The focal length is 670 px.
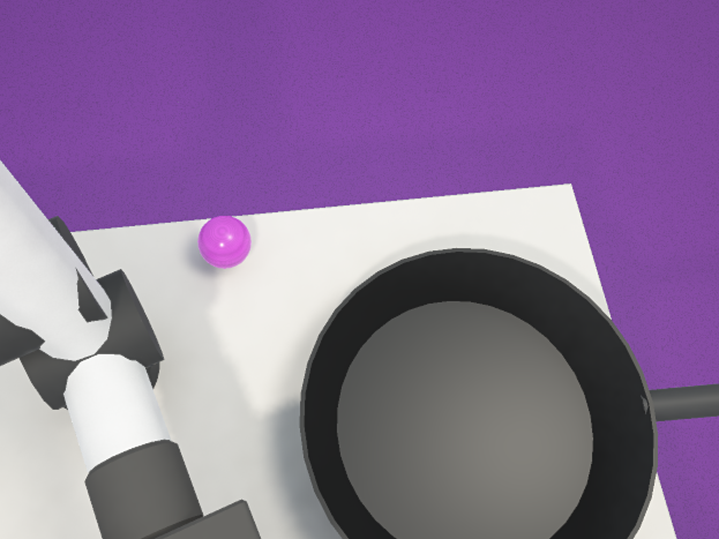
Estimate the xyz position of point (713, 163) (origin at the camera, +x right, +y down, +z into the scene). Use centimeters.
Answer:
(70.2, -21.0, 135.1)

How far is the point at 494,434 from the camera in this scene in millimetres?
486

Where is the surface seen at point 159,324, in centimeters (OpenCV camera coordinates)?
(-14.8, 4.1, 49.6)

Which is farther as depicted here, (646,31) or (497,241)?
(646,31)

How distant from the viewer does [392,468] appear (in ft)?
1.544

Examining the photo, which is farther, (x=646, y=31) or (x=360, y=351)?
(x=646, y=31)

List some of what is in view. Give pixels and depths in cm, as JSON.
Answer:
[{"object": "ball", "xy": [224, 241], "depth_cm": 48.4}, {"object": "pan", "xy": [493, 409], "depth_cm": 49.2}]

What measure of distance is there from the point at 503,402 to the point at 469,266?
0.103 metres

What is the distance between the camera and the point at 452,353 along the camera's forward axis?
19.88 inches

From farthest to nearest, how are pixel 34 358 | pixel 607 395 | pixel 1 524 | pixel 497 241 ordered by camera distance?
pixel 497 241 > pixel 607 395 > pixel 1 524 > pixel 34 358

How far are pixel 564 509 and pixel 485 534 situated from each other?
60 mm

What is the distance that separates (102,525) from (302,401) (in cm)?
15.3

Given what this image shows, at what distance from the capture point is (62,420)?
18.31 inches

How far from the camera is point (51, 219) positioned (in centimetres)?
32.4

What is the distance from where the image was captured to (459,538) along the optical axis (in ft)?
1.502

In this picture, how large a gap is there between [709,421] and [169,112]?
3.656 feet

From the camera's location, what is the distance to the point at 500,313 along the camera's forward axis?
520 millimetres

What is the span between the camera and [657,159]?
4.403 feet
